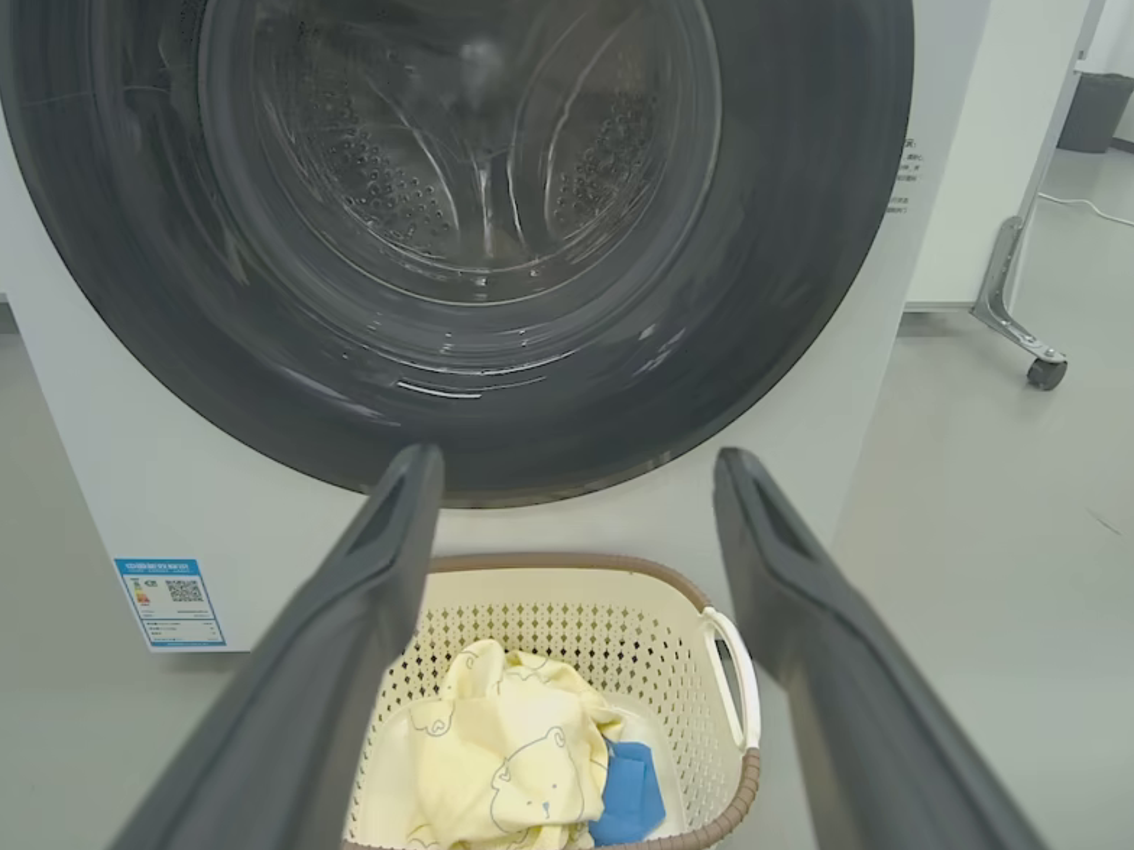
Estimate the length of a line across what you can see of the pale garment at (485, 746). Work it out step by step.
Actual size ~ 13.7 cm
Edge pixels: (414, 746), (605, 746)
Size in pixels = 605 - 414 = 191 px
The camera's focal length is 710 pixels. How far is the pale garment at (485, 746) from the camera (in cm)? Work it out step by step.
Distance from the camera = focal length * actual size / size in pixels = 710 * 13.7 / 191 = 50.9 cm
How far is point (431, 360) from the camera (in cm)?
48.0
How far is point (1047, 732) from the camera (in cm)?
60.3
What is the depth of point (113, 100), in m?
0.37
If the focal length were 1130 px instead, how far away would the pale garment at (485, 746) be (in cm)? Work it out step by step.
Distance from the camera = focal length * actual size / size in pixels = 1130 * 13.7 / 191 = 81.1 cm
